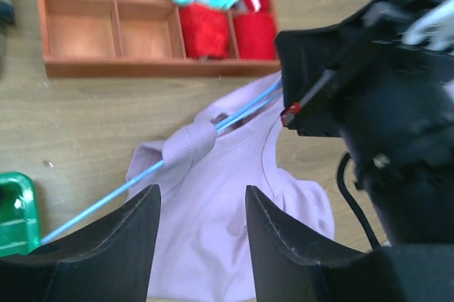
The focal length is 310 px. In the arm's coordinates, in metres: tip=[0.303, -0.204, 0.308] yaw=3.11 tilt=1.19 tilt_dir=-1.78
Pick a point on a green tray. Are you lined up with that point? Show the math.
Green tray: pixel (13, 234)
Spot straight below the gripper: (122, 221)
Error right in the image ≈ -0.120 m
Error up in the image ≈ -0.017 m
Image right, in the arm's axes = (cos(yaw), sin(yaw)) = (cos(3.11), sin(3.11)) = (-1.000, 0.032)
Image up, in the arm's axes = (-sin(yaw), cos(yaw)) = (-0.032, -1.000)
Move = error right · image right + error up · image up = -0.120 · (-1.000, 0.032) + (-0.017) · (-0.032, -1.000) = (0.121, 0.013) m
Target = tip + move = (0.303, -0.204) + (0.121, 0.013) = (0.424, -0.191) m
Length of the move = √(0.121² + 0.013²) = 0.122 m
Lined up (within 0.02 m)? 0.122 ≥ 0.02, so no
